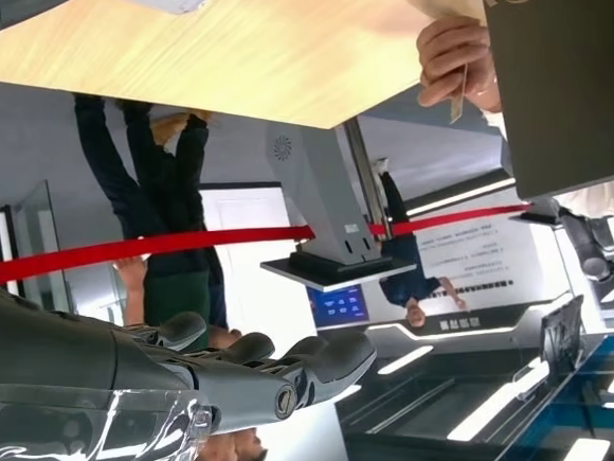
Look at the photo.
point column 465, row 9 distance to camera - 503 mm.
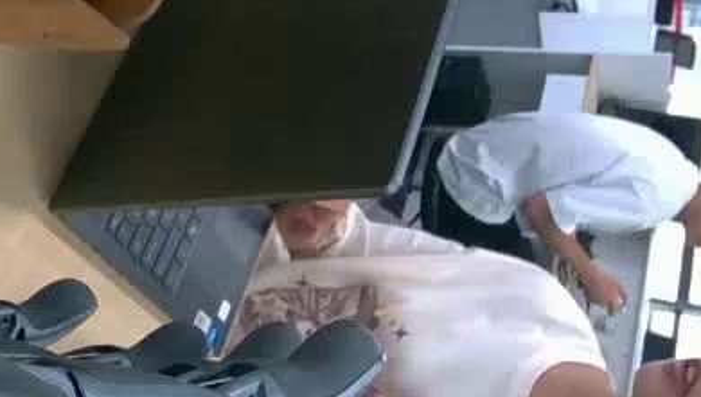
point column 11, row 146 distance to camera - 390 mm.
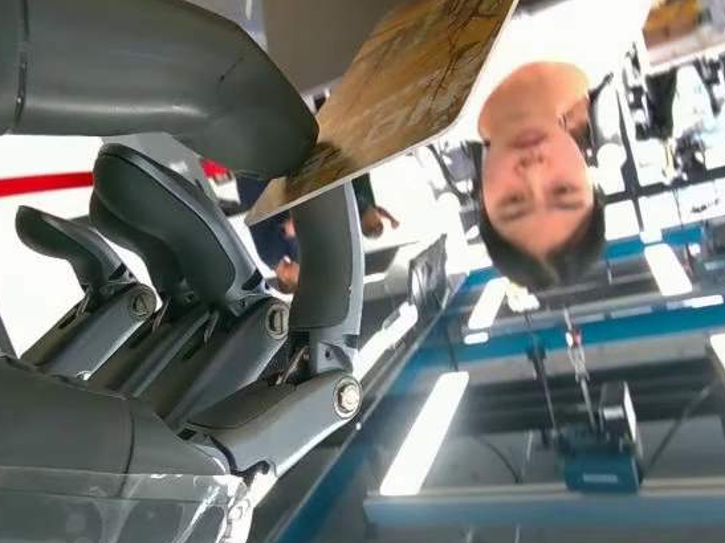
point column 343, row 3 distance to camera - 288 mm.
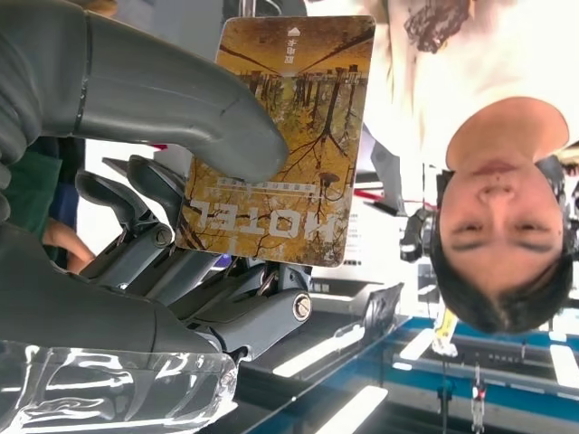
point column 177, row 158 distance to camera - 1279 mm.
